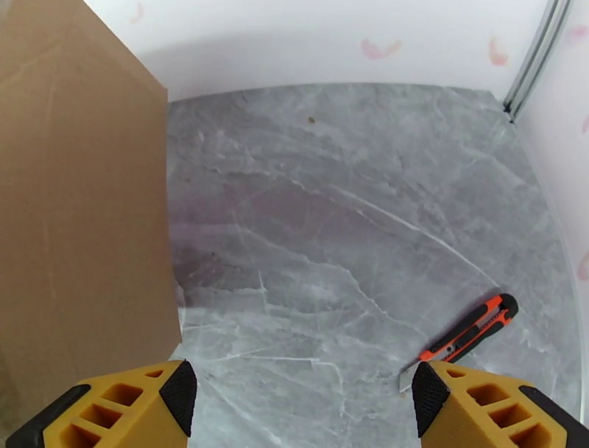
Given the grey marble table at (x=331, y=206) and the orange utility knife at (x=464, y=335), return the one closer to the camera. orange utility knife
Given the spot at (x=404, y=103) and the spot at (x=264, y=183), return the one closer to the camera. spot at (x=264, y=183)
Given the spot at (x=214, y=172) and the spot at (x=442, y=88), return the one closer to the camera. spot at (x=214, y=172)
